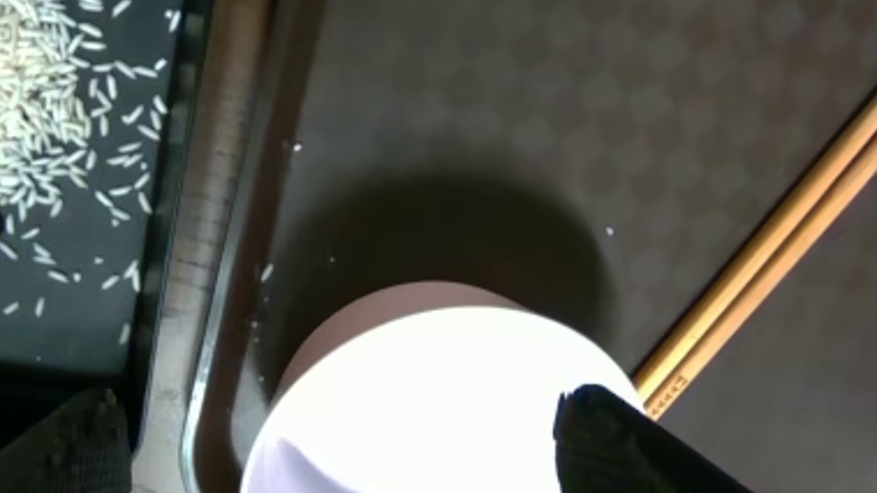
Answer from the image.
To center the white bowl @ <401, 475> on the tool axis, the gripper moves 2 centimeters right and 14 centimeters down.
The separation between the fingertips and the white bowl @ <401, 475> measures 18 centimeters.
